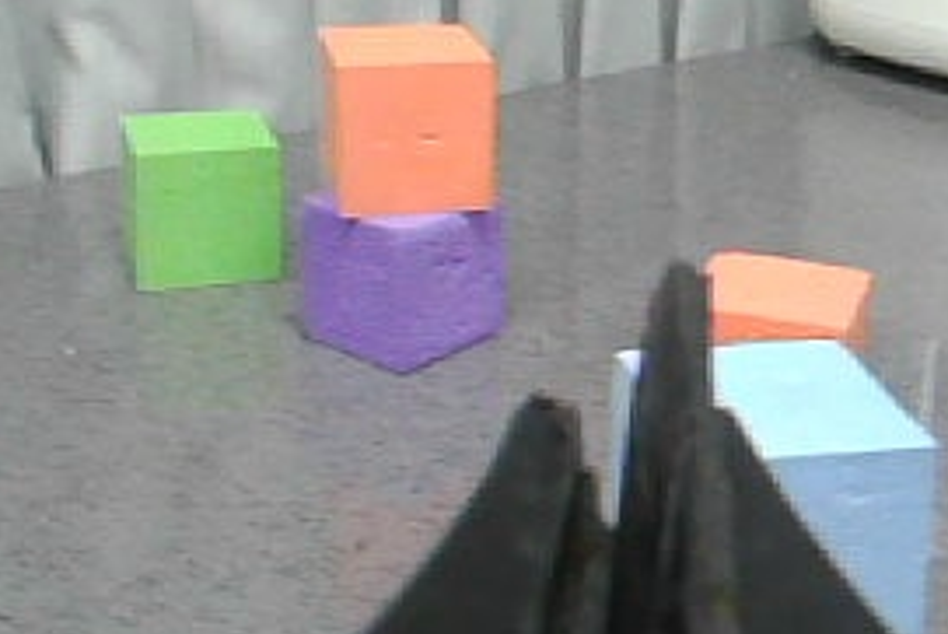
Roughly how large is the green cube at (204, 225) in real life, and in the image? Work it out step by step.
Real size ≈ 7.5 cm
Opposite edges: (201, 114), (207, 286)
Apparent size = √((207 − 201)² + (286 − 114)²) = 172 px
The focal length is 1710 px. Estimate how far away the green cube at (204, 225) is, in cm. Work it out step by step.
Distance = focal length × real size / apparent size = 1710 × 7.5 / 172 = 74.6 cm
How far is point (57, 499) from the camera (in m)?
0.568
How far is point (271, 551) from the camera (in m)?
0.542
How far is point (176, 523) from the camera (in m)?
0.556
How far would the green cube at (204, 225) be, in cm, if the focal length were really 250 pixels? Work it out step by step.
Distance = focal length × real size / apparent size = 250 × 7.5 / 172 = 10.9 cm
